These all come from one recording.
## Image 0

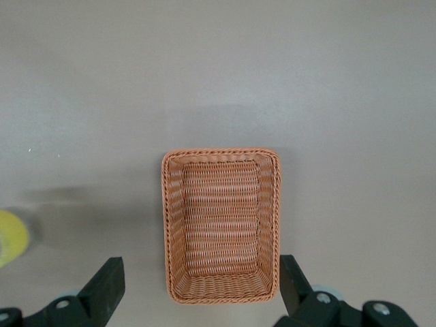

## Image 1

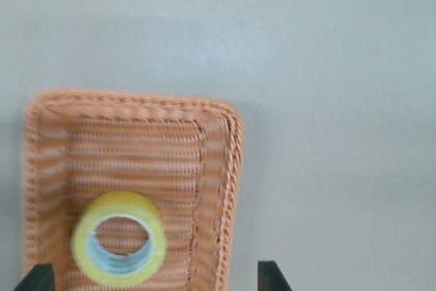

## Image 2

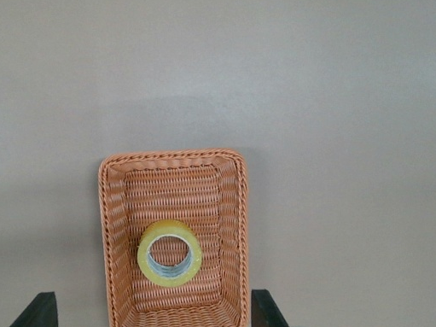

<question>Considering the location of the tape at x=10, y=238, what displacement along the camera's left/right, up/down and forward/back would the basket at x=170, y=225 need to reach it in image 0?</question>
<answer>Left: 0.338 meters, then down: 0.029 meters, then back: 0.006 meters.</answer>
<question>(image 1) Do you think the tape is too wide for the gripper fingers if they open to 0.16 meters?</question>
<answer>No.</answer>
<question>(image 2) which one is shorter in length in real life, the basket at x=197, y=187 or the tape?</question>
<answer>The tape.</answer>
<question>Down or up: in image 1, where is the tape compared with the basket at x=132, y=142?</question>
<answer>Down.</answer>
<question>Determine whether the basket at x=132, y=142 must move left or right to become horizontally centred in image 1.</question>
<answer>Right.</answer>
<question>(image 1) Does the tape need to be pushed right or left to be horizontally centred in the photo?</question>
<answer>Right.</answer>
